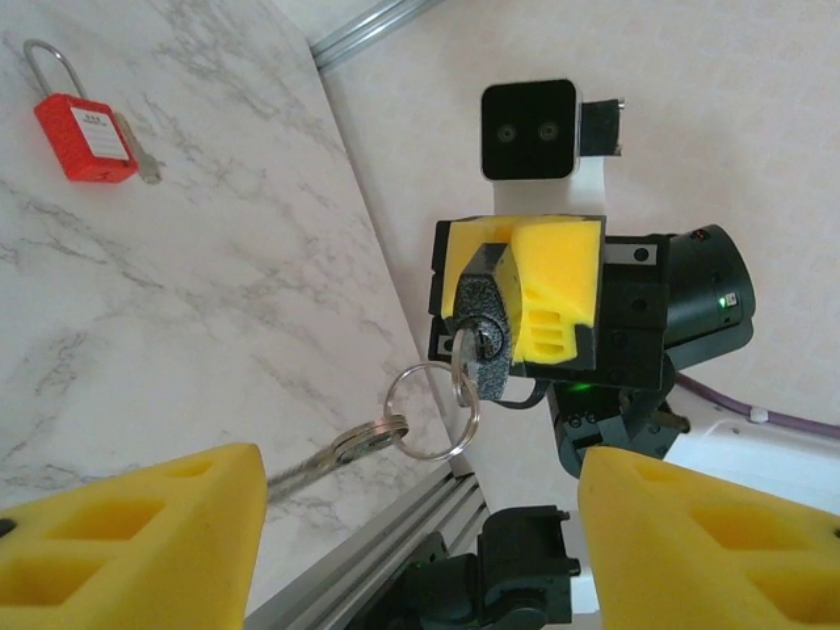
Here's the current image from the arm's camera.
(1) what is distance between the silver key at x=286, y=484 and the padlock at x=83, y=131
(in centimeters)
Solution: About 25.3 cm apart.
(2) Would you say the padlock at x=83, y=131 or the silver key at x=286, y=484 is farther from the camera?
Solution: It would be the silver key.
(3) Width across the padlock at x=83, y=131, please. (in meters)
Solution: That'd be about 0.032 m.
